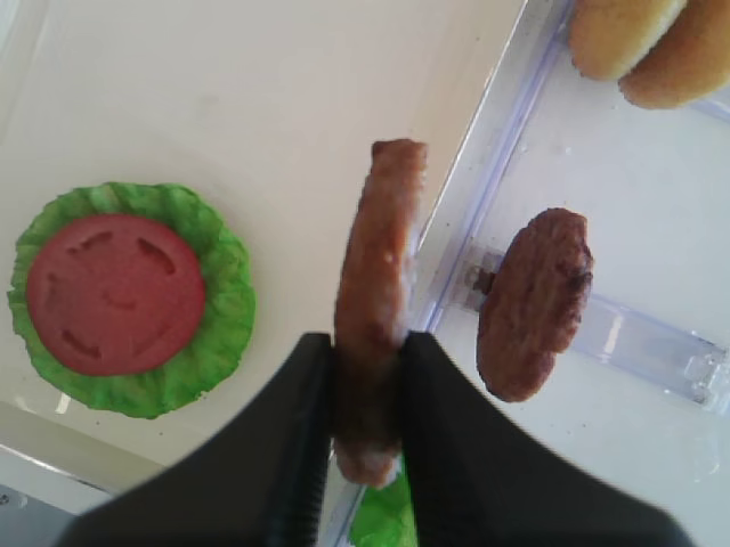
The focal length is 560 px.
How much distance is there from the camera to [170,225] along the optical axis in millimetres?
281

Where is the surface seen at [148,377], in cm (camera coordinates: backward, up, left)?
(-28.6, -6.3, 11.2)

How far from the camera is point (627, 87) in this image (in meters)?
0.265

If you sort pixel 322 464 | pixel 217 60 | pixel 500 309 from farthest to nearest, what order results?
pixel 217 60 > pixel 500 309 > pixel 322 464

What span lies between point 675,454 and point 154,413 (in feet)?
0.938

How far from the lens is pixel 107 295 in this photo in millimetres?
274

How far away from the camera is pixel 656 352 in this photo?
312 millimetres

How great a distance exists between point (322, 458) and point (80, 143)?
0.853 ft

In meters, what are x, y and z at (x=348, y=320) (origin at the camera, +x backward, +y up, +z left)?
(-0.110, -0.013, 0.004)

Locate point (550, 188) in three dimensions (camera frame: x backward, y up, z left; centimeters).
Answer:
(-30.6, 3.6, -10.0)

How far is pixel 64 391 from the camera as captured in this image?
0.284 meters

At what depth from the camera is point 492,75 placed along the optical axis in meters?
0.298

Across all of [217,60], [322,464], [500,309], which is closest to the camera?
[322,464]

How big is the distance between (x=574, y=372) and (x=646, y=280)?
64 millimetres

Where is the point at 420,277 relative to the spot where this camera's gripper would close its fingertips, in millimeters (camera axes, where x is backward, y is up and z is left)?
(-186, 12, -29)

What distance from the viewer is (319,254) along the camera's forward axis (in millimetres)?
304

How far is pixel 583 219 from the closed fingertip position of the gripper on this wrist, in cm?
15.7

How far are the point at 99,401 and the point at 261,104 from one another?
175 mm

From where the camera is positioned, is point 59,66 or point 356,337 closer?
point 356,337

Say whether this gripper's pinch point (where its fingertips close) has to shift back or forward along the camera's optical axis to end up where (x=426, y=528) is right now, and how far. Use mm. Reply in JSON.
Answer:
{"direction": "back", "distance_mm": 34}

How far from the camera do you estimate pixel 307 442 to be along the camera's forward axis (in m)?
0.083

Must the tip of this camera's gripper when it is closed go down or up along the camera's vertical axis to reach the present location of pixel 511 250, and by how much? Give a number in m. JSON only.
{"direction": "up", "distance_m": 0.028}

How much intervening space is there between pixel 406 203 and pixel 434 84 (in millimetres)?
203

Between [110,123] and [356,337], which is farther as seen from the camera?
[110,123]

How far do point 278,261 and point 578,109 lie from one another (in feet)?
0.598

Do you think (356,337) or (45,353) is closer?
(356,337)

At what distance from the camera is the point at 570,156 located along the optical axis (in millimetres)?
305
